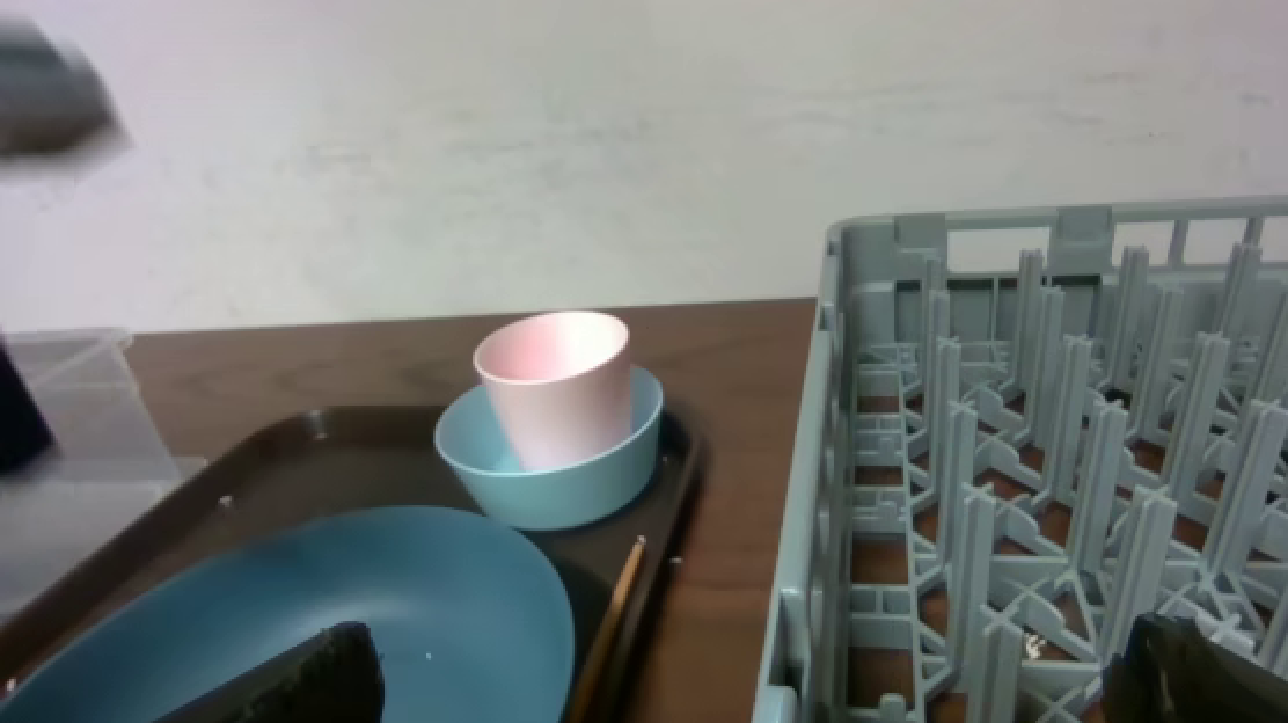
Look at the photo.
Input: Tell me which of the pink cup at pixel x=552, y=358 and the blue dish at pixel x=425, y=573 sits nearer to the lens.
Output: blue dish
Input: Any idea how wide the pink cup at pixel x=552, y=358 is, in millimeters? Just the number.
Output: 67
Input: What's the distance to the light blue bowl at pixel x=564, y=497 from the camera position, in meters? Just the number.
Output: 0.363
